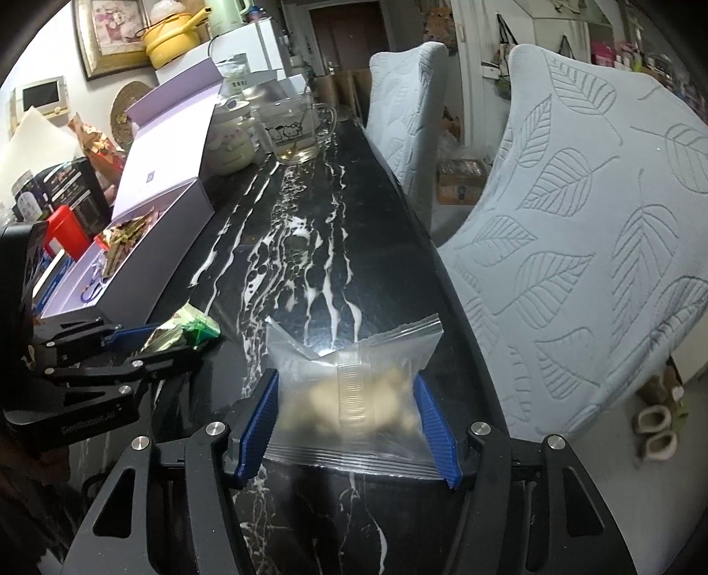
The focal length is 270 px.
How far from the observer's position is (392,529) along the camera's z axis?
0.285 ft

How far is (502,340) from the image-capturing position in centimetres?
34.8

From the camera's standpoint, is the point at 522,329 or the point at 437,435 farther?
the point at 522,329

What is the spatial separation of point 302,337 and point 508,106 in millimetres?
2078

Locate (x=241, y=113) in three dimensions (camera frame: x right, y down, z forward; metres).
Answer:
(-0.187, -0.332, 0.369)

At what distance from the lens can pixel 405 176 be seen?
54.2 centimetres

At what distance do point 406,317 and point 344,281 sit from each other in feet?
0.176

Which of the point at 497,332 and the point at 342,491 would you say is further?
the point at 497,332

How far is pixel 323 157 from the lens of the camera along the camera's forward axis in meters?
0.390

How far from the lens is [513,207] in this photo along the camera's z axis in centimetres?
33.8

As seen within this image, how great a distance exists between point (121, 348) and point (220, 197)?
301 millimetres

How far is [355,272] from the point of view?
0.196 metres

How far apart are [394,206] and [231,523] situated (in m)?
0.260

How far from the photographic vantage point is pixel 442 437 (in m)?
0.078

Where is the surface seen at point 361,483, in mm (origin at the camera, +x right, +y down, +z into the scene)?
(6, 83, 104)

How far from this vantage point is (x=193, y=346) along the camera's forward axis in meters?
0.164

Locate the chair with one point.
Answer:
(598, 230)

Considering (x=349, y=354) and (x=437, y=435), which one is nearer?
(x=437, y=435)
